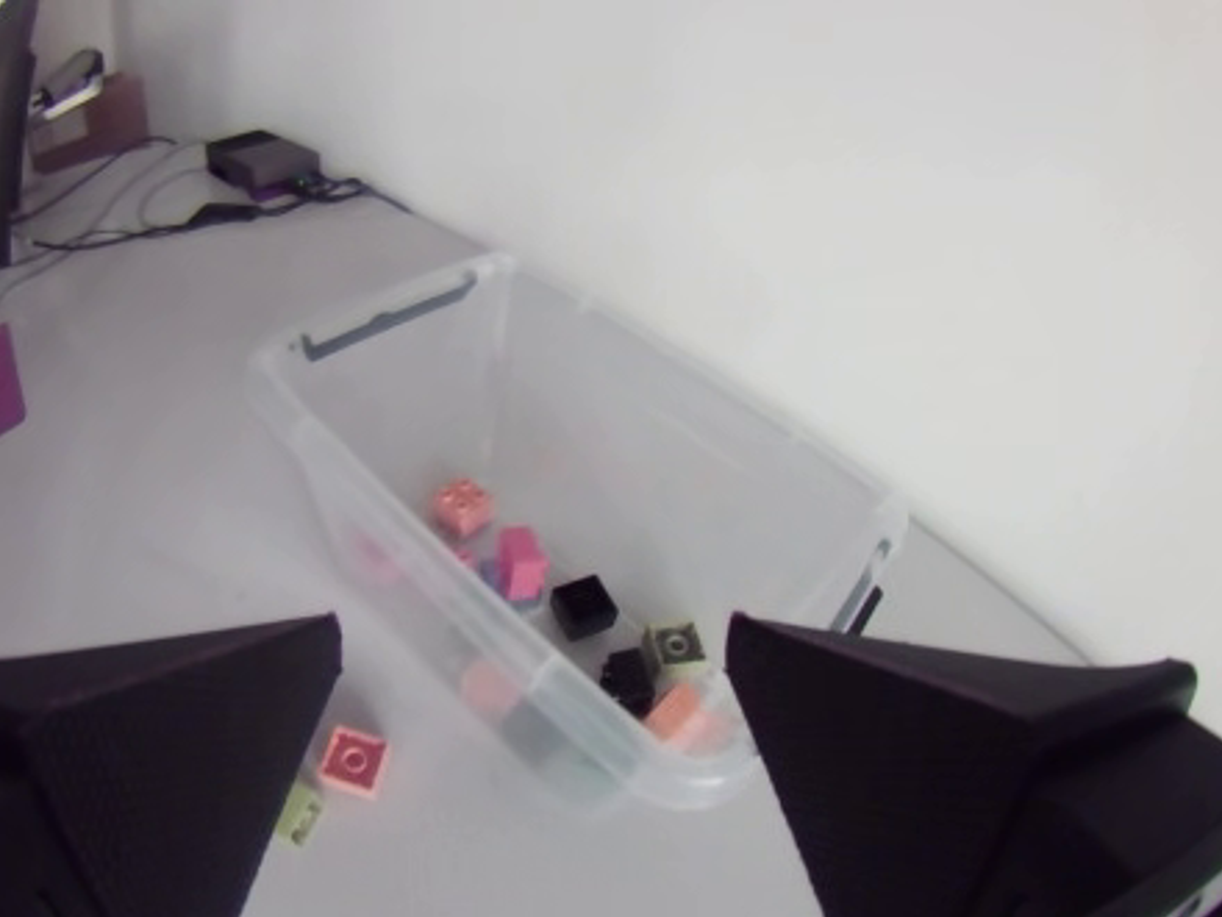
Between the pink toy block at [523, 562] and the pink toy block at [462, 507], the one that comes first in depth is the pink toy block at [523, 562].
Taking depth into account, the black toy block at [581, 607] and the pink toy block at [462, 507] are 4.2 inches apart.
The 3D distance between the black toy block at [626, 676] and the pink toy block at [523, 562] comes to 3.5 inches.
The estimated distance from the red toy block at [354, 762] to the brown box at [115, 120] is 85.2 inches.
